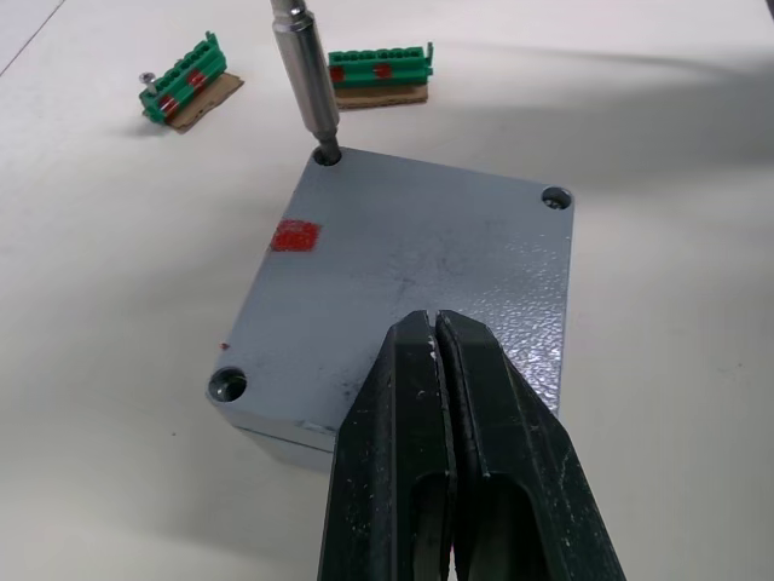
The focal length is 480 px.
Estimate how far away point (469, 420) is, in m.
0.064
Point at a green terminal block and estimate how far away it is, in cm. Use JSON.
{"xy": [382, 67], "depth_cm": 20.5}
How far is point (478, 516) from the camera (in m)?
0.059
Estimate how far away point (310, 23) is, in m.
0.101
